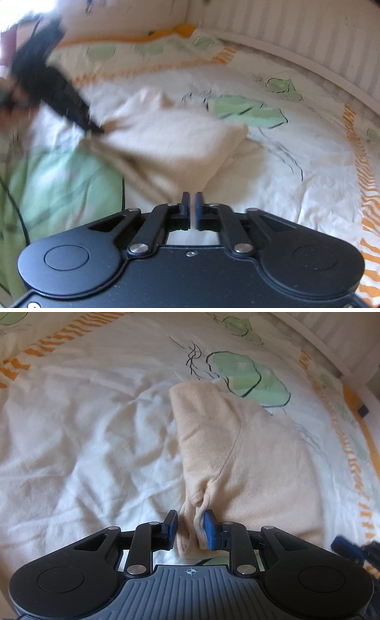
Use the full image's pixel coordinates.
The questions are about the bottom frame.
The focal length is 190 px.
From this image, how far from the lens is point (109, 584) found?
0.163ft

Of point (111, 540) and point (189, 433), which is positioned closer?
point (111, 540)

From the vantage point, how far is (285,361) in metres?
0.650

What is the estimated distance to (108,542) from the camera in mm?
75

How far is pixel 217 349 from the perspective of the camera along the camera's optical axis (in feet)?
1.394

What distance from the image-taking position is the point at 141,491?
16.0cm

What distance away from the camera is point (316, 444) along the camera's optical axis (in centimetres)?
33.1

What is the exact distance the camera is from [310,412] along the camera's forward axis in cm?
42.8

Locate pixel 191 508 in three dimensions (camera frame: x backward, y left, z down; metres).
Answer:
(-0.139, -0.001, 0.033)

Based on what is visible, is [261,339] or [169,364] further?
[261,339]

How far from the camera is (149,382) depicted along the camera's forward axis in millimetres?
241

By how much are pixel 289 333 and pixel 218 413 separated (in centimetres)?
117.3

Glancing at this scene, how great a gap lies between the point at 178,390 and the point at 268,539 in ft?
0.526

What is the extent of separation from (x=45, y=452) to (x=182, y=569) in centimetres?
16.3

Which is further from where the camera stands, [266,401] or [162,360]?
[266,401]

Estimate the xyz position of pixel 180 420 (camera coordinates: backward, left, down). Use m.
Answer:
(-0.171, 0.009, -0.043)

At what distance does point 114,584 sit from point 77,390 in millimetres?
226

